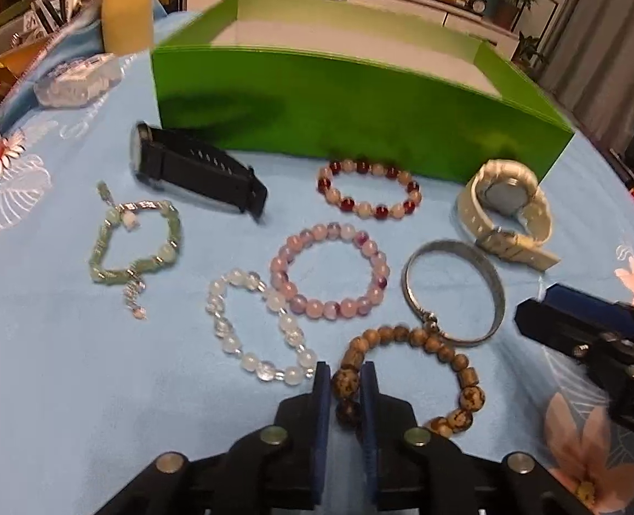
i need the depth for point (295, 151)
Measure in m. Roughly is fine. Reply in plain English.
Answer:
0.21m.
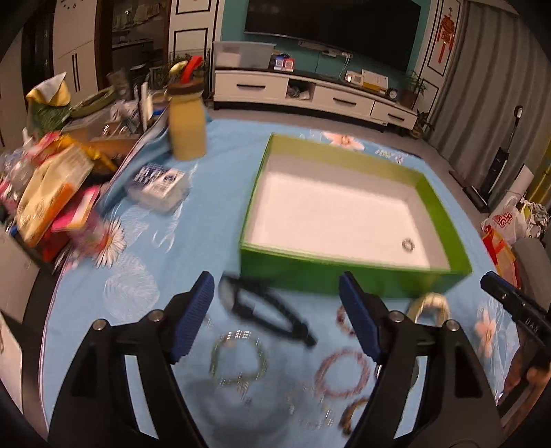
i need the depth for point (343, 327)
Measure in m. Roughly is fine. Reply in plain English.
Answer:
0.19m.
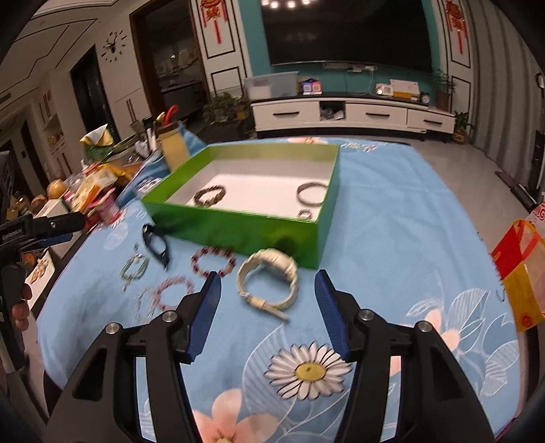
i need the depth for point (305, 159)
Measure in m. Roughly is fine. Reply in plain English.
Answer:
0.37m.
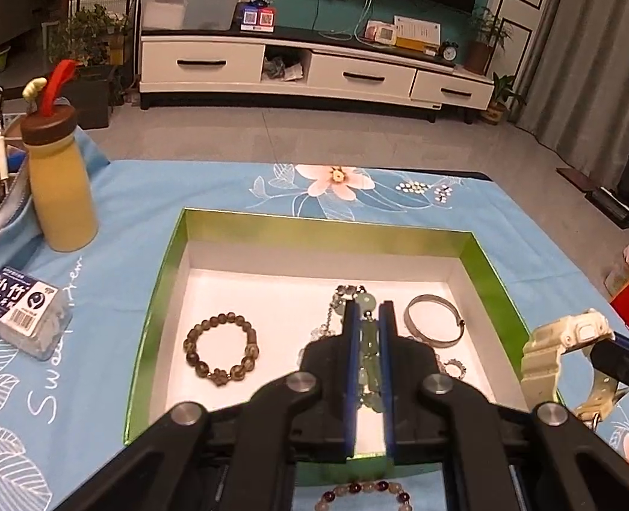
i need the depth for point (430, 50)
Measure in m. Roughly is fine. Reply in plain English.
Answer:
1.91m.
